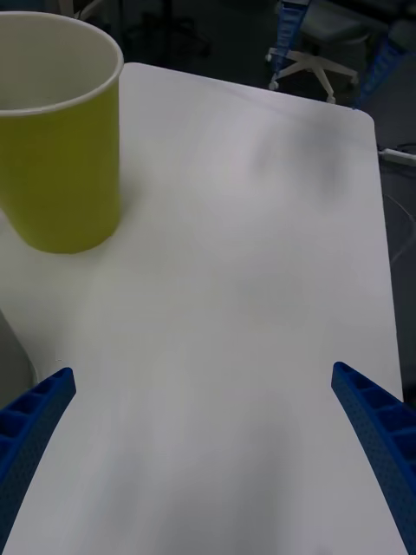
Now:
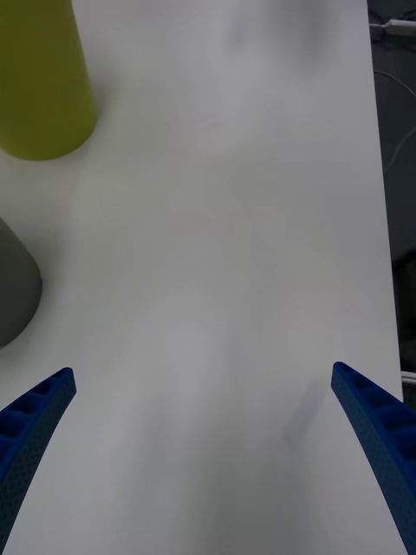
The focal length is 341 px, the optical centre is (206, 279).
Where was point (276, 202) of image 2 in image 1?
[289, 329]
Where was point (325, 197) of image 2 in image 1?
[337, 329]
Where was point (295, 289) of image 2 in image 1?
[303, 430]
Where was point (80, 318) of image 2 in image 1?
[66, 437]
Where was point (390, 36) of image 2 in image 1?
[386, 162]
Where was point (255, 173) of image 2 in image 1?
[269, 296]
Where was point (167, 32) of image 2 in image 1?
[198, 148]
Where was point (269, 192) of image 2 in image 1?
[282, 318]
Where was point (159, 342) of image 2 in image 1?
[149, 478]
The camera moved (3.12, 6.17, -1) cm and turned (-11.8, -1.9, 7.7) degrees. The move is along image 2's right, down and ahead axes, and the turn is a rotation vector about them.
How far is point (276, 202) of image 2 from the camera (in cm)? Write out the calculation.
In image 1: (289, 329)
Lens distortion: small
Corrected for the turn = (289, 329) rotated by (11.8, 1.9, -7.7) degrees = (302, 246)
Parallax in y = 246 - 202 = 44 px
Pixels from centre = 246 - 279 = -33 px
Depth = (focal length · move down - pixels from centre · move ahead) / parallax = (341 · 6.17 - (-33) · (-1)) / 44 = (2103.97 - 33) / 44 = 2070.97 / 44 = 47.1 cm
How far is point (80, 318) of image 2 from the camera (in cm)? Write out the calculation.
In image 1: (66, 437)
Lens distortion: small
Corrected for the turn = (66, 437) rotated by (11.8, 1.9, -7.7) degrees = (105, 372)
Parallax in y = 372 - 318 = 54 px
Pixels from centre = 372 - 279 = 93 px
Depth = (focal length · move down - pixels from centre · move ahead) / parallax = (341 · 6.17 - 93 · (-1)) / 54 = (2103.97 - (-93)) / 54 = 2196.97 / 54 = 40.7 cm
